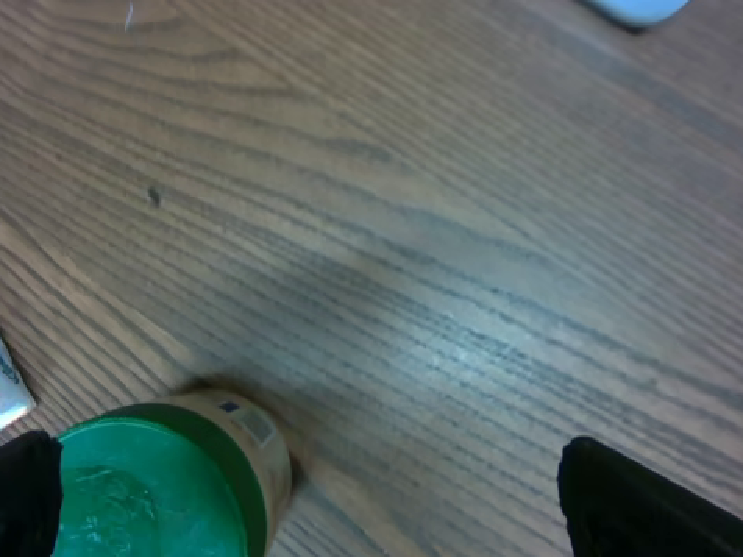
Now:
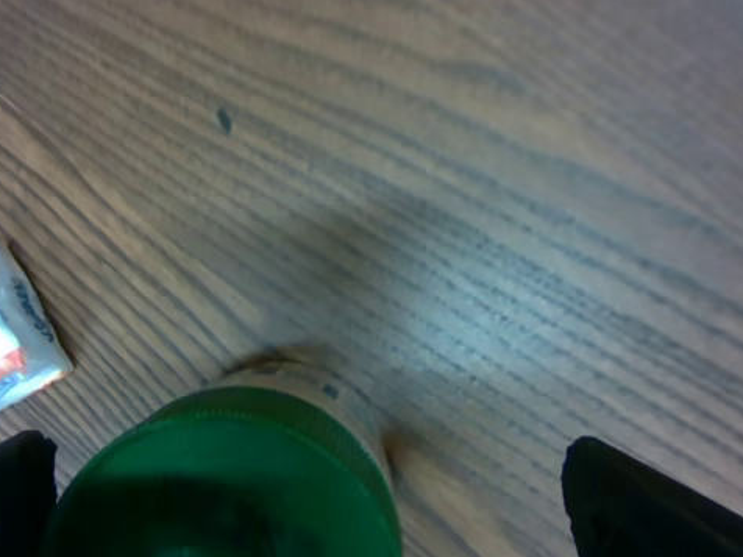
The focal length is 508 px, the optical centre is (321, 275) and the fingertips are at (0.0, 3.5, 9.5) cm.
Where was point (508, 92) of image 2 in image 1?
[378, 160]
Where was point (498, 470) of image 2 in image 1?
[388, 470]
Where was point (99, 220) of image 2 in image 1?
[55, 283]
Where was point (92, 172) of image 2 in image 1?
[50, 243]
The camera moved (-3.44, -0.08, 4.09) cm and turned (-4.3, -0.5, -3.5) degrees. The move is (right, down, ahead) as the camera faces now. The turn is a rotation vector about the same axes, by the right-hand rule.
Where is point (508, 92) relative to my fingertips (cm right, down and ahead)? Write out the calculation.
Match in image 1: (378, 160)
Lens distortion: small
Corrected for the turn = (378, 160) rotated by (4.3, 0.5, 3.5) degrees = (392, 123)
Parallax in x = 392 − 508 = -116 px
Pixels from centre = 392 − 321 = 71 px
Depth = (focal length × move right − pixels from centre × move ahead) / parallax = (508 × (-3.44) − 71 × 4.09) / (-116) = (-1747.52 − 290.39) / (-116) = -2037.91 / (-116) = 17.6 cm
Right of the camera = (x − centre x) × depth / focal length = (508 − 321) × 17.6 / 508 = 6.5 cm
Down from the camera = (y − centre y) × depth / focal length = (92 − 275) × 17.6 / 508 = -6.3 cm
From the fingertips = (right, down, depth) − fingertips = (6.5, -6.3, 17.6) − (0.0, 3.5, 9.5) = (6.5, -9.8, 8.1) cm
Would closing now pinch that exact spot? no
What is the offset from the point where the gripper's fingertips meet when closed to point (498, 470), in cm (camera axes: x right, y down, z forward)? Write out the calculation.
Match in image 1: (388, 470)
Lens distortion: small
Corrected for the turn = (388, 470) rotated by (4.3, 0.5, 3.5) degrees = (380, 431)
Parallax in x = 380 − 498 = -118 px
Pixels from centre = 380 − 321 = 59 px
Depth = (focal length × move right − pixels from centre × move ahead) / parallax = (508 × (-3.44) − 59 × 4.09) / (-118) = (-1747.52 − 241.31) / (-118) = -1988.83 / (-118) = 16.9 cm
Right of the camera = (x − centre x) × depth / focal length = (498 − 321) × 16.9 / 508 = 5.9 cm
Down from the camera = (y − centre y) × depth / focal length = (470 − 275) × 16.9 / 508 = 6.5 cm
From the fingertips = (right, down, depth) − fingertips = (5.9, 6.5, 16.9) − (0.0, 3.5, 9.5) = (5.9, 3.0, 7.4) cm
Would closing now pinch that exact spot? no
